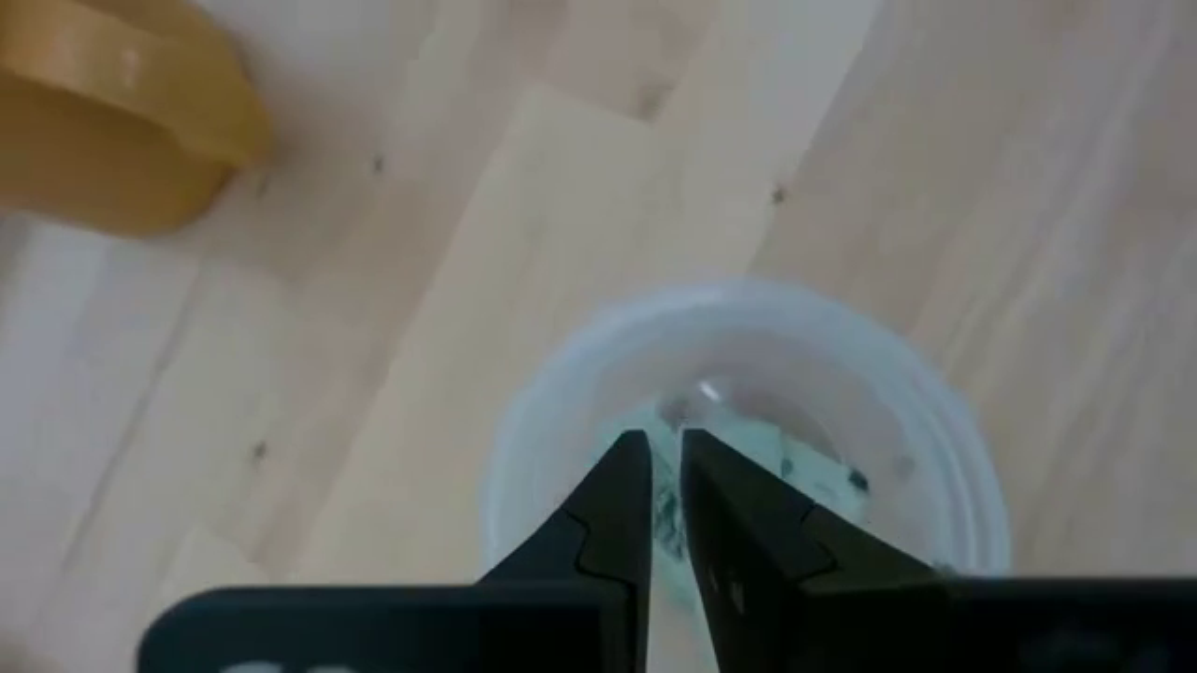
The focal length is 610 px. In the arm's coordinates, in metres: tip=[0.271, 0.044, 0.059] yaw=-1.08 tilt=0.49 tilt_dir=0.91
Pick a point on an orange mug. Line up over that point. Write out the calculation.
Orange mug: pixel (139, 159)
Spot straight below the gripper: (689, 429)
Gap right in the image ≈ -0.170 m
Gap up in the image ≈ 0.084 m
Image right, in the arm's axes = (cos(yaw), sin(yaw)) = (cos(-1.08), sin(-1.08)) = (0.471, -0.882)
Image up, in the arm's axes = (-sin(yaw), cos(yaw)) = (0.882, 0.471)
Move = gap right · image right + gap up · image up = -0.170 · (0.471, -0.882) + 0.084 · (0.882, 0.471) = (-0.006, 0.190) m
Target = tip + move = (0.271, 0.044) + (-0.006, 0.190) = (0.265, 0.234) m
Distance to move = √((-0.006)² + 0.190²) = 0.190 m
Already lined up (within 0.02 m)? 0.190 ≥ 0.02, so no
